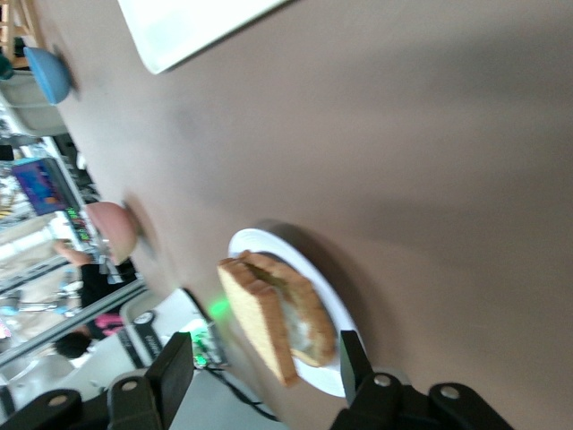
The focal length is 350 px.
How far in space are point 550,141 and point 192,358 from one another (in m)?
0.198

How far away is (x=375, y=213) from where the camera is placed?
0.274 metres

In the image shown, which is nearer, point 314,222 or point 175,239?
point 314,222

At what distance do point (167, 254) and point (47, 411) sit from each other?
0.832 meters

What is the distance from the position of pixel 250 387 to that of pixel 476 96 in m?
0.869

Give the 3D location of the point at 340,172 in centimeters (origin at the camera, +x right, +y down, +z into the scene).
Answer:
(4.2, -3.6, 28.2)

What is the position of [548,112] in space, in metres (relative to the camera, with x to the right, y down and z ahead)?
(0.122, -0.049, 0.162)

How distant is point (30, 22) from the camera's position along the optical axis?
831 mm

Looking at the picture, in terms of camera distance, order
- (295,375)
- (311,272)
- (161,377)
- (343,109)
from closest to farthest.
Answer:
(161,377), (343,109), (311,272), (295,375)

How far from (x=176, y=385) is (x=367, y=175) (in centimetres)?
19.2

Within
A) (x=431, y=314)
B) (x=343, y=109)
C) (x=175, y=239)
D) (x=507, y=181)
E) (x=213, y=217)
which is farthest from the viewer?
(x=175, y=239)

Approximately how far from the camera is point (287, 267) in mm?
362

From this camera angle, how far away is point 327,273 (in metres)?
0.362

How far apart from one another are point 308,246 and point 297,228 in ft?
0.072

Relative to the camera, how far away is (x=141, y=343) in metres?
0.782

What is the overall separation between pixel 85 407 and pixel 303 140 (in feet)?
0.796

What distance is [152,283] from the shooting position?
1305mm

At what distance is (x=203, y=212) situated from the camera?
1.820ft

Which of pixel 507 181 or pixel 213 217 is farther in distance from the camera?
pixel 213 217

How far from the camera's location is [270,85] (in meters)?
0.300

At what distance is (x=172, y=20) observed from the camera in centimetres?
36.6

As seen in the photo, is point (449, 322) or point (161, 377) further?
point (449, 322)

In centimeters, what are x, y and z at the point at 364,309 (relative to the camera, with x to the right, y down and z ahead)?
(7.5, 9.2, 34.1)
